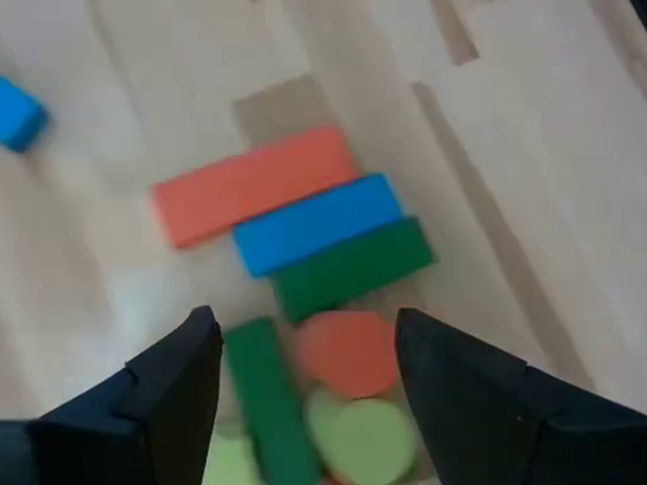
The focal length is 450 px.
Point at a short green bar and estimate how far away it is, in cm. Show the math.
Position in the image: (269, 403)
Opposite edges: (243, 417), (300, 397)
Size in pixels = sqrt((300 - 243)^2 + (417 - 397)^2) = 60 px
Physical size: about 2.6 cm
Depth = focal length * physical size / size in pixels = 450 * 2.6 / 60 = 19.5 cm
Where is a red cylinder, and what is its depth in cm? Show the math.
Position in the image: (346, 351)
Opposite edges: (342, 310), (348, 396)
Size in pixels = sqrt((348 - 342)^2 + (396 - 310)^2) = 86 px
Physical size: about 2.9 cm
Depth = focal length * physical size / size in pixels = 450 * 2.9 / 86 = 15.2 cm
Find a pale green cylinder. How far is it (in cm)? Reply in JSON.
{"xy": [366, 443], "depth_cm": 15.2}
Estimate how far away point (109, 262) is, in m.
0.208
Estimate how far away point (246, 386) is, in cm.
19.4
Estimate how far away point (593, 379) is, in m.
0.223
